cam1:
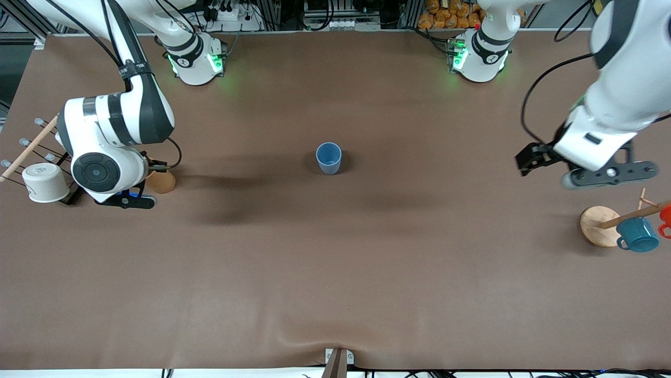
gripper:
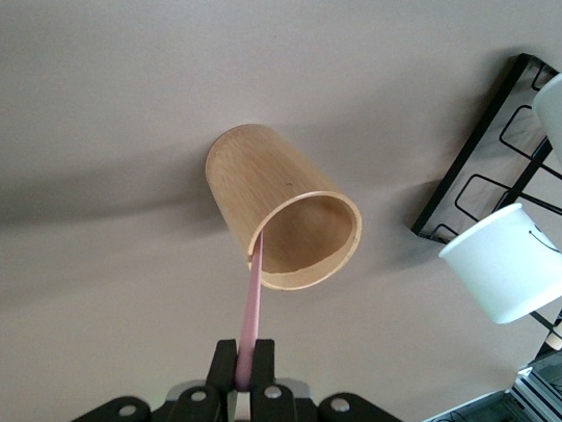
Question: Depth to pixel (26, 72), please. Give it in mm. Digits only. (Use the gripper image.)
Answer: 266

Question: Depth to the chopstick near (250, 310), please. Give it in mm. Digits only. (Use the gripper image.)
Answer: 180

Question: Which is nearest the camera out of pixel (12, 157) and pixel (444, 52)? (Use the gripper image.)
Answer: pixel (12, 157)

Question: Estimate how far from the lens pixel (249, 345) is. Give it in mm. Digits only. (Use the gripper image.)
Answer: 155

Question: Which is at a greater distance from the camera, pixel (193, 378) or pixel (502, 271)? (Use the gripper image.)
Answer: pixel (193, 378)

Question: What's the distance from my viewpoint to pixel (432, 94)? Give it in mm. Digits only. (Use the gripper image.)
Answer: 406

